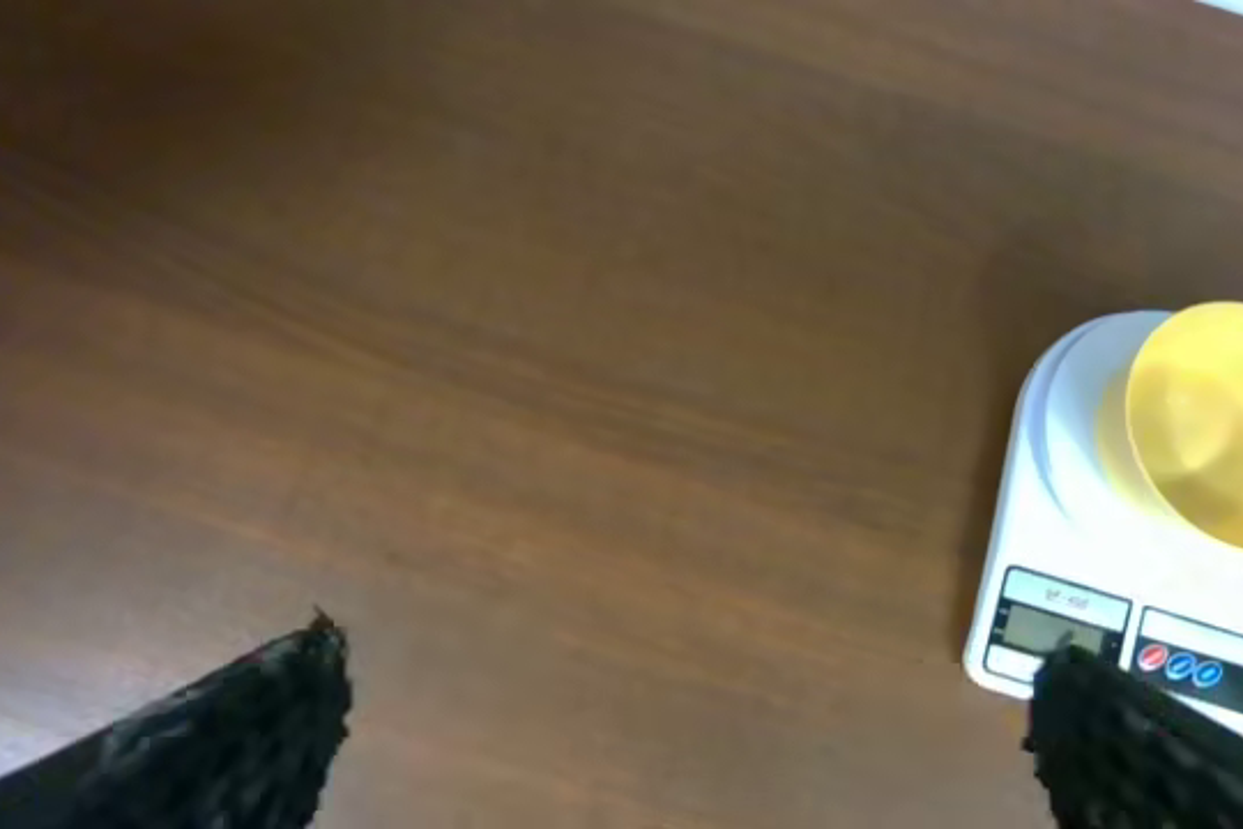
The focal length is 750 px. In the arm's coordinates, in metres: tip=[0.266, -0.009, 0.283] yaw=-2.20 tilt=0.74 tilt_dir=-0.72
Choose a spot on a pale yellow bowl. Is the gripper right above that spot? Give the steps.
Pale yellow bowl: at (1232, 422)
Where the gripper would land: (655, 640)
Error right in the image ≈ 0.297 m
Error up in the image ≈ 0.110 m
Image right, in the arm's axes = (cos(yaw), sin(yaw)) = (cos(-2.20), sin(-2.20)) = (-0.589, -0.808)
Image up, in the arm's axes = (-sin(yaw), cos(yaw)) = (0.808, -0.589)
Move = error right × image right + error up × image up = 0.297 × (-0.589, -0.808) + 0.110 × (0.808, -0.589) = (-0.086, -0.305) m
Target = tip + move = (0.266, -0.009) + (-0.086, -0.305) = (0.180, -0.314) m
Distance to move = √((-0.086)² + (-0.305)²) = 0.317 m
Lined up (within 0.02 m)? 0.317 ≥ 0.02, so no
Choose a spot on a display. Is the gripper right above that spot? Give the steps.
Display: at (1036, 629)
Where the gripper would land: (655, 640)
Error right in the image ≈ 0.192 m
Error up in the image ≈ 0.006 m
Image right, in the arm's axes = (cos(yaw), sin(yaw)) = (cos(-2.20), sin(-2.20)) = (-0.589, -0.808)
Image up, in the arm's axes = (-sin(yaw), cos(yaw)) = (0.808, -0.589)
Move = error right × image right + error up × image up = 0.192 × (-0.589, -0.808) + 0.006 × (0.808, -0.589) = (-0.108, -0.159) m
Target = tip + move = (0.266, -0.009) + (-0.108, -0.159) = (0.158, -0.168) m
Distance to move = √((-0.108)² + (-0.159)²) = 0.192 m
Lined up (within 0.02 m)? 0.192 ≥ 0.02, so no
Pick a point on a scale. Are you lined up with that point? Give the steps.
Scale: at (1165, 599)
Where the gripper would land: (655, 640)
Error right in the image ≈ 0.261 m
Error up in the image ≈ 0.020 m
Image right, in the arm's axes = (cos(yaw), sin(yaw)) = (cos(-2.20), sin(-2.20)) = (-0.589, -0.808)
Image up, in the arm's axes = (-sin(yaw), cos(yaw)) = (0.808, -0.589)
Move = error right × image right + error up × image up = 0.261 × (-0.589, -0.808) + 0.020 × (0.808, -0.589) = (-0.138, -0.223) m
Target = tip + move = (0.266, -0.009) + (-0.138, -0.223) = (0.128, -0.232) m
Distance to move = √((-0.138)² + (-0.223)²) = 0.262 m
Lined up (within 0.02 m)? 0.262 ≥ 0.02, so no
